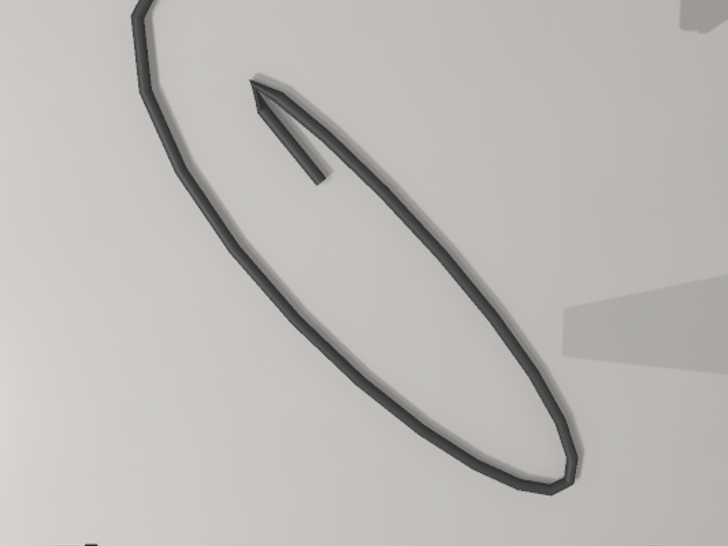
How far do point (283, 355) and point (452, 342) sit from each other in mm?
57

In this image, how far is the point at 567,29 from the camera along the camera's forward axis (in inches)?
10.45

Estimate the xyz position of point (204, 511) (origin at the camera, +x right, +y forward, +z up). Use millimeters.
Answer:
(-56, 294, -84)

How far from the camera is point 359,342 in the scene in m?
0.284

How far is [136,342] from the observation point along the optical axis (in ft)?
0.915

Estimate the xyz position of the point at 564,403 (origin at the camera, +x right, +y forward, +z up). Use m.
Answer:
(0.070, 0.293, -0.045)

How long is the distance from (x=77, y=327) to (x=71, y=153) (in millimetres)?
57

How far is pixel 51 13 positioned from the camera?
0.254 metres

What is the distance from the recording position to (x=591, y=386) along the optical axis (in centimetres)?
29.3

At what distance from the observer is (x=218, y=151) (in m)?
0.267

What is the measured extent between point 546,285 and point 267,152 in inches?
4.05

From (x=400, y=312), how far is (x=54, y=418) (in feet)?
0.404

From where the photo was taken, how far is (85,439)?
285 mm

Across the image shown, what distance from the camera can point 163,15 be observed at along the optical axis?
0.257 meters

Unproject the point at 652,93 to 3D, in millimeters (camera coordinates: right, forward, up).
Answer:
(92, 272, 57)

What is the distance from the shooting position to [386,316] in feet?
0.927
